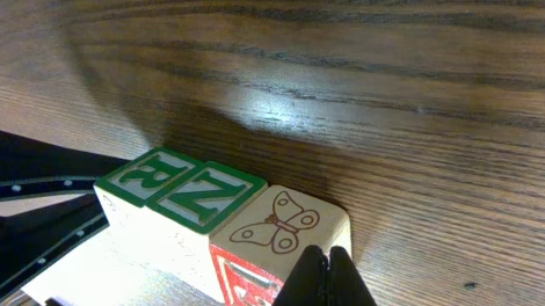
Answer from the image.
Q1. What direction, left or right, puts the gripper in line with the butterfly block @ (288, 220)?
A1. Left.

